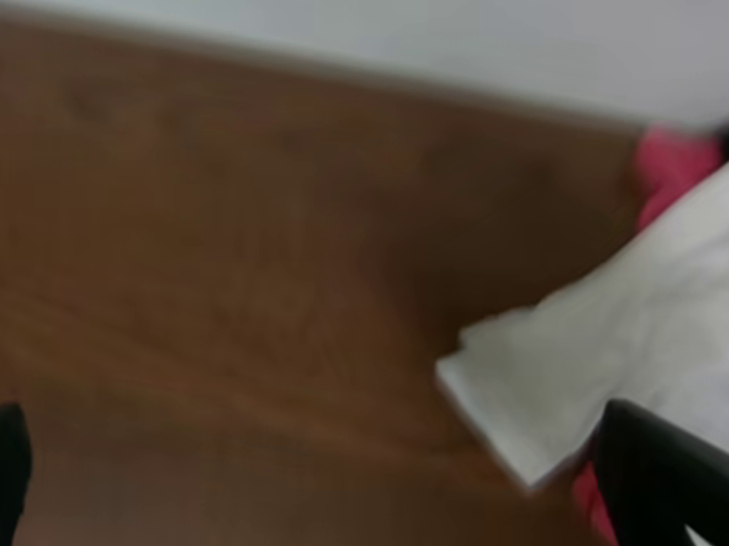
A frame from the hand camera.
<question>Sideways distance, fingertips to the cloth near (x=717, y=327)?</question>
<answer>Should be 28.3cm to the right.</answer>
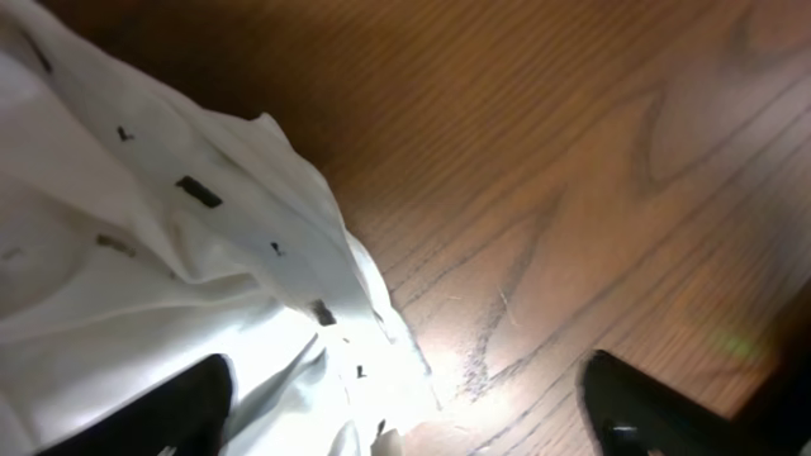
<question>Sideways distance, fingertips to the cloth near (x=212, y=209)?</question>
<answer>Should be 7.1cm to the left.</answer>
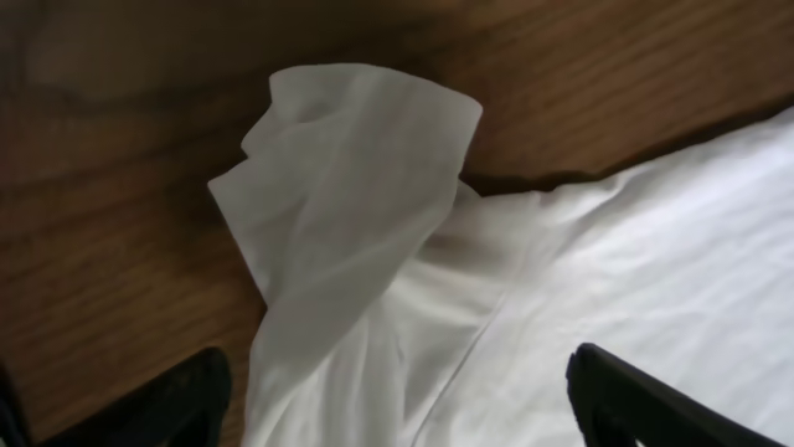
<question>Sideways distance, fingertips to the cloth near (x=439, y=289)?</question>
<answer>Should be 1.5cm to the right.</answer>
